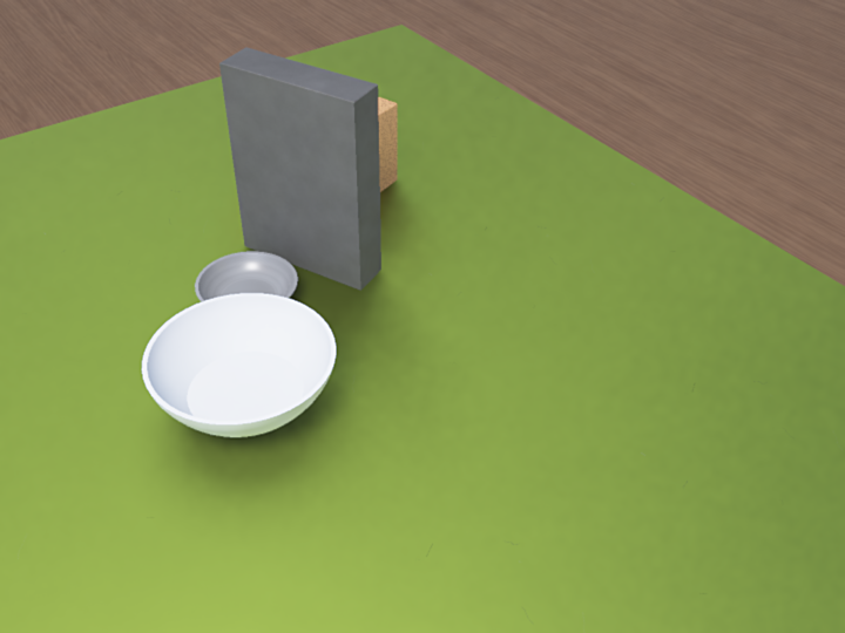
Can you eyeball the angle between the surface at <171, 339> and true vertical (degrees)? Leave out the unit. 24
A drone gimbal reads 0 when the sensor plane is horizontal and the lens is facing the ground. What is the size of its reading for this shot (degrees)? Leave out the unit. 49
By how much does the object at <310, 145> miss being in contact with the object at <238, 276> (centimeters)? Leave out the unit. 1.8
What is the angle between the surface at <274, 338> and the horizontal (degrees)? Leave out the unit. 51
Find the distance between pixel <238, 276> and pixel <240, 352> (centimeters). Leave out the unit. 11.9
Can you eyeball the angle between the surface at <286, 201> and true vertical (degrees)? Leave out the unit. 0
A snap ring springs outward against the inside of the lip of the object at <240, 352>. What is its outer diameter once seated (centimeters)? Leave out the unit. 15.5
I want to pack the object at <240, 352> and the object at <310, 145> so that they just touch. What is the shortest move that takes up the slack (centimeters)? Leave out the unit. 9.7
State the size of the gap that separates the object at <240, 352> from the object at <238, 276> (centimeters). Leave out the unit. 1.9
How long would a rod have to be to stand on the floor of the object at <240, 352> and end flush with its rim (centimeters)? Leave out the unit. 4.5
